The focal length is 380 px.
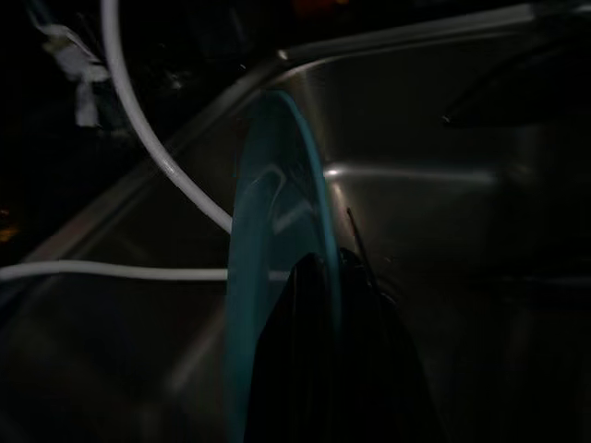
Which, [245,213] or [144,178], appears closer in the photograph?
[245,213]

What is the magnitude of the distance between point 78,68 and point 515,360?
498 millimetres

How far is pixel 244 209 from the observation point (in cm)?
20.3

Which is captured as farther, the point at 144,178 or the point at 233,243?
the point at 144,178

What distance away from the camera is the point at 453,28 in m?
0.423

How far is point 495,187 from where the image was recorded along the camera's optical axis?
476 mm

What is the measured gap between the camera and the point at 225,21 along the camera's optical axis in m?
0.494

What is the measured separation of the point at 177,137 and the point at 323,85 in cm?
21.4

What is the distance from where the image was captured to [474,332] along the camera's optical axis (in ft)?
1.232

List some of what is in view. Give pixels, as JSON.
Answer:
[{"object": "teal plate", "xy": [276, 267]}]

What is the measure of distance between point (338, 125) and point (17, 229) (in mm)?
396

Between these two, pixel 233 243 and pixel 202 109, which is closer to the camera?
pixel 233 243

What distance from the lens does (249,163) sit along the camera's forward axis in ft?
0.650

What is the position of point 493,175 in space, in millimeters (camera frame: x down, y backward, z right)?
(-58, -481, 259)

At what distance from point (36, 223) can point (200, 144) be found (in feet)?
0.590

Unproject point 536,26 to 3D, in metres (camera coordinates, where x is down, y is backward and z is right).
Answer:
(-0.200, -0.381, 0.251)

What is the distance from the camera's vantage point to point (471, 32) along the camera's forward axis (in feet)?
1.355

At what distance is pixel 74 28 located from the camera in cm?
36.2
